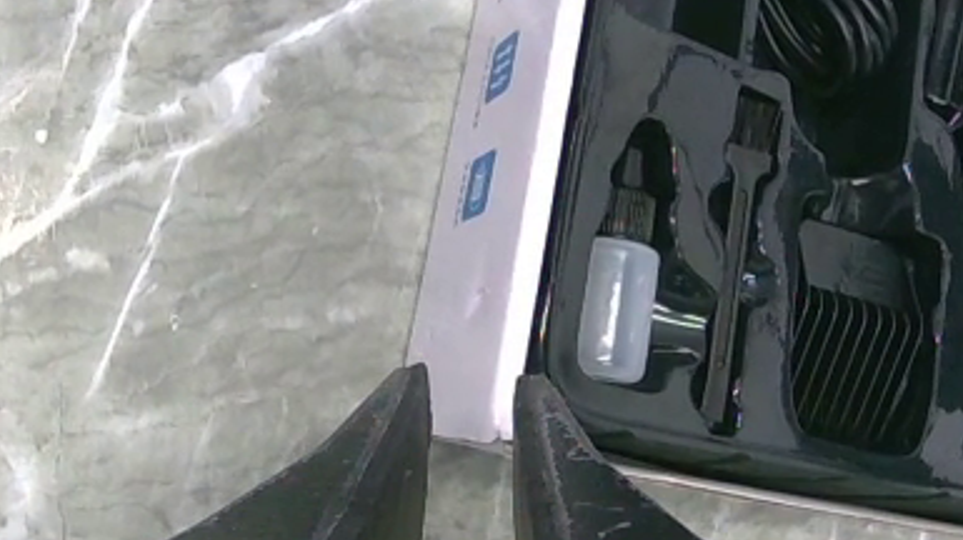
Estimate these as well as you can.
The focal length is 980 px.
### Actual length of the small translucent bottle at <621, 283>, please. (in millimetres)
54 millimetres

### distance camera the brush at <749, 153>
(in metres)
0.239 metres

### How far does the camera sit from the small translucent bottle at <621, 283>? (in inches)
8.6 inches

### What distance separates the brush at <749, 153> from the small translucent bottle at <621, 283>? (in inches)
2.0 inches

